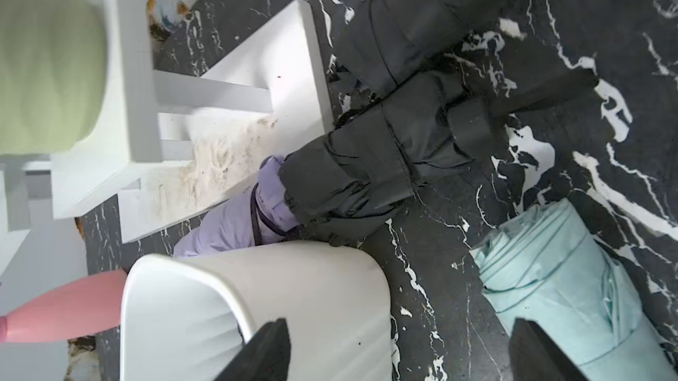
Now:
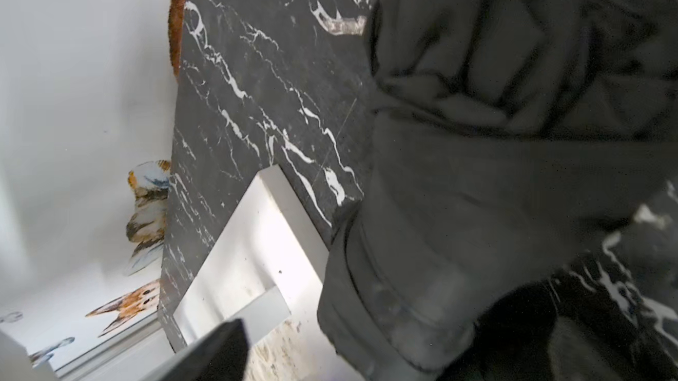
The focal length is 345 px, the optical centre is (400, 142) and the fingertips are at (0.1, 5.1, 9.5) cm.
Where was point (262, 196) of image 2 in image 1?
[291, 15]
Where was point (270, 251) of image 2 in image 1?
[277, 59]
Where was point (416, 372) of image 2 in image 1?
[388, 76]
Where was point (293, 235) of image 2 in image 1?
[306, 46]
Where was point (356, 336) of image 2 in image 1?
[359, 47]
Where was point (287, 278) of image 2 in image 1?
[282, 82]
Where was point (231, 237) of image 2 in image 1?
[241, 52]
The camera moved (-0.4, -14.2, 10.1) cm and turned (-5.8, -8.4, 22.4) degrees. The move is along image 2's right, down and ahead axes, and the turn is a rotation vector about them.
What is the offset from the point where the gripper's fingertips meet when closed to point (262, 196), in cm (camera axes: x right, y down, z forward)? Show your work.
Match in image 1: (291, 15)
Lens distortion: small, but non-square pixels can throw off triangulation
Depth ≈ 23.6 cm
Right of the camera ≈ -9.5 cm
Down from the camera ≈ 3.4 cm
Offset = (right, down, depth) − fingertips = (-9.5, 3.4, 23.6) − (0.1, 5.1, 9.5) = (-9.6, -1.7, 14.1) cm
If I closed now, would that point be between the fingertips? no
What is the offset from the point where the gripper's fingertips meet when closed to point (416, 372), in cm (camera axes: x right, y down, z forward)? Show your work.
Match in image 1: (388, 76)
Lens distortion: small
Without the rotation = (388, 76) rotated by (5.8, 8.4, -22.4) degrees = (406, 40)
Disparity in y = 40 − 372 = -332 px
Pixels from centre = 40 − 142 = -102 px
Depth = (focal length × move down − pixels from centre × move ahead) / disparity = (345 × (-14.2) − (-102) × 10.1) / (-332) = (-4899 − (-1030.2)) / (-332) = -3868.8 / (-332) = 11.7 cm
Right of the camera ≈ 0.5 cm
Down from the camera ≈ 7.3 cm
Offset = (right, down, depth) − fingertips = (0.5, 7.3, 11.7) − (0.1, 5.1, 9.5) = (0.4, 2.2, 2.2) cm
If I closed now, would that point be between the fingertips? no
